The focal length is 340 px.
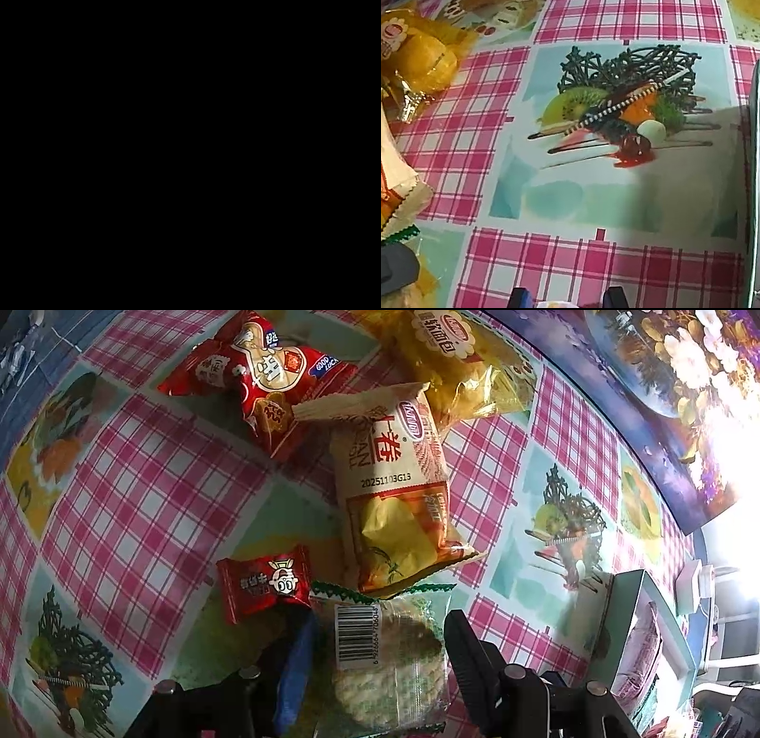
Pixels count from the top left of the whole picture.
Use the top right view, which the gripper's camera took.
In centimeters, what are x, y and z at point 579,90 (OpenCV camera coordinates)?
(0.5, -3.5, 18.7)

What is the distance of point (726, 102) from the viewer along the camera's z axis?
160mm

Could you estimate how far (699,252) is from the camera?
0.125 metres

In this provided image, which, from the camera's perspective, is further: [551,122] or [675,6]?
[675,6]

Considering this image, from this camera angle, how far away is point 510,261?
0.142m

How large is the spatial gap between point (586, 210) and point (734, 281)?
7.0cm

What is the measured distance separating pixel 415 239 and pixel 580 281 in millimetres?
92

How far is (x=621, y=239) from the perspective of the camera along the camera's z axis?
13.6 cm

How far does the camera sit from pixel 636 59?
0.190m

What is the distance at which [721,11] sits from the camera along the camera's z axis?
0.200 metres

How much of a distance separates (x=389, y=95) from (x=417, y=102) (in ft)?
0.087

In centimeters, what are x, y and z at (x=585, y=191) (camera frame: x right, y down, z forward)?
(0.7, 1.7, 15.2)

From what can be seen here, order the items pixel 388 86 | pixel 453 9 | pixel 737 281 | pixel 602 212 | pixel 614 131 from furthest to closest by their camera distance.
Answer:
1. pixel 453 9
2. pixel 388 86
3. pixel 614 131
4. pixel 602 212
5. pixel 737 281

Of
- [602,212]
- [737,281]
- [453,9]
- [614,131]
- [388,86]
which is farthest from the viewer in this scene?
[453,9]

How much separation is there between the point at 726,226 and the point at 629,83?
0.306ft

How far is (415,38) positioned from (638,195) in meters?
0.168

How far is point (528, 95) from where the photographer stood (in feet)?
0.639

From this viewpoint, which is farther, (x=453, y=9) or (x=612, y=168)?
(x=453, y=9)

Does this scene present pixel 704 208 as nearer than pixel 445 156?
Yes

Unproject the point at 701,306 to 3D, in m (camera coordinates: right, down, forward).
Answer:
(0.051, 0.057, 0.113)

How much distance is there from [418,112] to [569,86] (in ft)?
0.324

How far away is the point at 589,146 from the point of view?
6.47 inches

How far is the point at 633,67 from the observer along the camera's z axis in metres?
0.188
